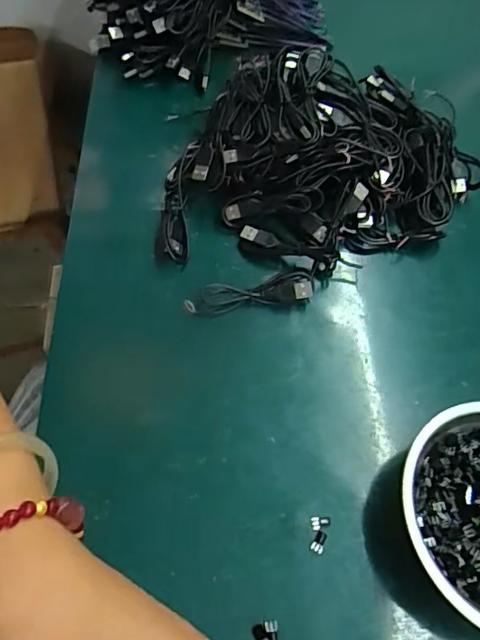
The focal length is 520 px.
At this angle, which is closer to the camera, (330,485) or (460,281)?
(330,485)

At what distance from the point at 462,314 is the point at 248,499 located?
221 mm

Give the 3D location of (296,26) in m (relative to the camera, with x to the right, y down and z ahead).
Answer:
(0.063, -0.328, 0.568)

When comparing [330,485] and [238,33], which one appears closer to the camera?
[330,485]

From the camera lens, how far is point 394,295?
416 millimetres

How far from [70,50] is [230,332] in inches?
50.40

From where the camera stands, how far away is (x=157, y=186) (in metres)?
0.46

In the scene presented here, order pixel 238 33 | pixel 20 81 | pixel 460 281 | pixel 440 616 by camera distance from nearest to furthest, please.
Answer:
pixel 440 616 → pixel 460 281 → pixel 238 33 → pixel 20 81

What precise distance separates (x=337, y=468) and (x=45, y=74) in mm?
1414

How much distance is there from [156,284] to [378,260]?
7.28 inches

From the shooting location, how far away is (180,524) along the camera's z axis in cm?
31.8

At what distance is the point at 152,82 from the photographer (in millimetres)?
538

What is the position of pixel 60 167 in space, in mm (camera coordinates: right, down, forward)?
(-369, -314, 1062)

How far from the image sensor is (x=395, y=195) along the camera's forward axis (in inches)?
17.32

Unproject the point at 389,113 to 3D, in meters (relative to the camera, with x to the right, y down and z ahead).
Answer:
(0.128, -0.176, 0.436)

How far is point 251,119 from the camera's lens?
1.408 ft

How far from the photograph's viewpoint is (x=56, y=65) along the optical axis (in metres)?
1.37

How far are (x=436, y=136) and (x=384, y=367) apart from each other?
20.4cm

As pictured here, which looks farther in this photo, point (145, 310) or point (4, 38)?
point (4, 38)

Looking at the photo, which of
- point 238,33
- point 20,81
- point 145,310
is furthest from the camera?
point 20,81

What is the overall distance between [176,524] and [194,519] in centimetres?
1.1

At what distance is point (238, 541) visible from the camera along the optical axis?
0.32m

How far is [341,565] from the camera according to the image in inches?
12.40
